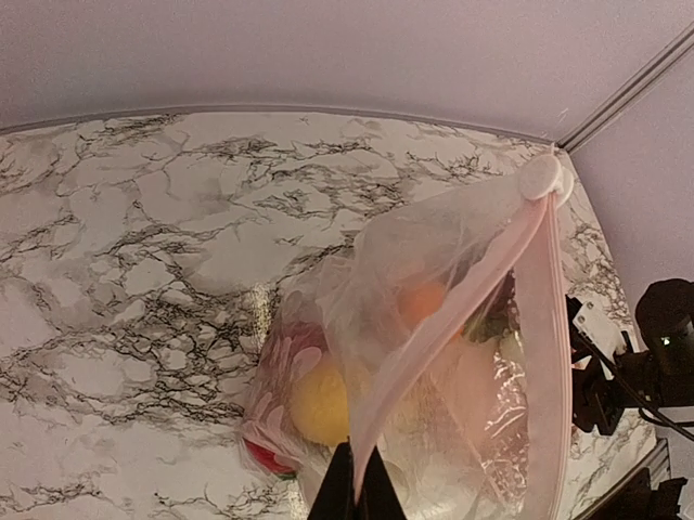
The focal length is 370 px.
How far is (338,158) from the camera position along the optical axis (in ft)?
1.646

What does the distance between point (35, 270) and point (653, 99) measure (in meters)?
1.085

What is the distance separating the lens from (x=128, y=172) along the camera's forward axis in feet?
1.295

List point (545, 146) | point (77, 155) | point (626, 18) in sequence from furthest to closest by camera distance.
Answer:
point (545, 146), point (626, 18), point (77, 155)

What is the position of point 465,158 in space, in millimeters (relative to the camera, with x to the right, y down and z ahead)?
(192, -186, 591)

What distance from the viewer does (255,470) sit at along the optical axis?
0.325m

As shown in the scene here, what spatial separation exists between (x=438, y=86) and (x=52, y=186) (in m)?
0.596

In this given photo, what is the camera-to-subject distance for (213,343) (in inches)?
14.22

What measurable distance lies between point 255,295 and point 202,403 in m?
0.132

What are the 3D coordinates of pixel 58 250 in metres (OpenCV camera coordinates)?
(-0.347, -0.019, 0.333)

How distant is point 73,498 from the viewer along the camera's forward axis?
0.247 m

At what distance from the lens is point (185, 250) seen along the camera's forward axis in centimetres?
38.7

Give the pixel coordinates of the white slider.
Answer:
(539, 178)

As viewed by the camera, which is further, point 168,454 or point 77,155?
point 77,155

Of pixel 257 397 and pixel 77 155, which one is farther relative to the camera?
pixel 77 155

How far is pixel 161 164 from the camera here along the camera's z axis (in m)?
0.413

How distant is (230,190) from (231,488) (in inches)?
13.50

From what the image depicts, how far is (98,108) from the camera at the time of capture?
1.343ft
